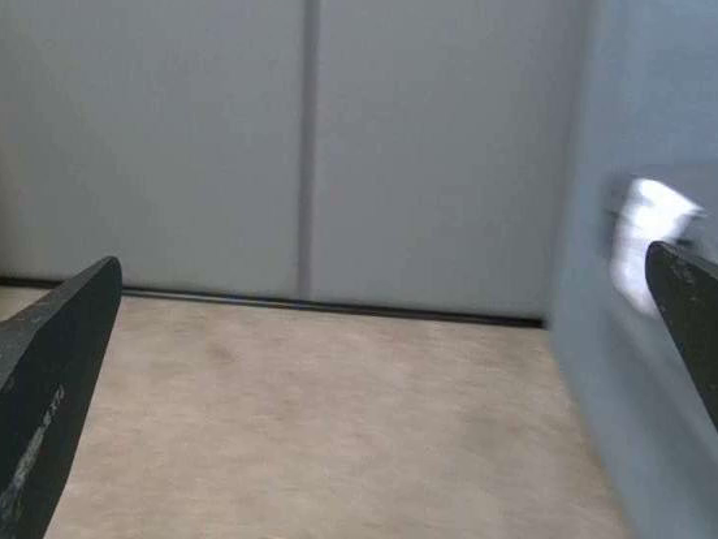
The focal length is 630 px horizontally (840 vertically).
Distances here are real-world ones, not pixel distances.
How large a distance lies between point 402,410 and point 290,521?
22.0cm

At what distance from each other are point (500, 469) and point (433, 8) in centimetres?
47.7

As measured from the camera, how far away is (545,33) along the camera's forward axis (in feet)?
2.967

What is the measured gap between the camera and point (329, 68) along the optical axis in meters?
0.919

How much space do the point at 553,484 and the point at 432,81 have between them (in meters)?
0.447

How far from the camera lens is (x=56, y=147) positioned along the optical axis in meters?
0.957

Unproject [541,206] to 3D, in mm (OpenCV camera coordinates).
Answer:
(281, -73, 986)

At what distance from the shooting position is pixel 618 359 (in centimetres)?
78.1

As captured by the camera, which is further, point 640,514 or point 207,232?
point 207,232

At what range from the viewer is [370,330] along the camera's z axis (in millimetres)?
993

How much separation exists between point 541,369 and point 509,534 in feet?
0.974

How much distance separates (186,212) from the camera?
0.991m

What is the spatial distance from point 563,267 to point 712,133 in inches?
10.67

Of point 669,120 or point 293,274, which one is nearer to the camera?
point 669,120

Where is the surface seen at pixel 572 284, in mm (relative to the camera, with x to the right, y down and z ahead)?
(315, 16, 945)

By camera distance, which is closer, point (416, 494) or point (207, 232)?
point (416, 494)

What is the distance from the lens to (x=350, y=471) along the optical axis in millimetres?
755

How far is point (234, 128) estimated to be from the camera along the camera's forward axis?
3.110 feet

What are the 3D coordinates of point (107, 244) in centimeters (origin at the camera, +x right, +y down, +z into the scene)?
(-41.0, -3.1, 101.2)

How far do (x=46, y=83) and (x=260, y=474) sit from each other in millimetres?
558

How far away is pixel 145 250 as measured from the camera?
39.84 inches
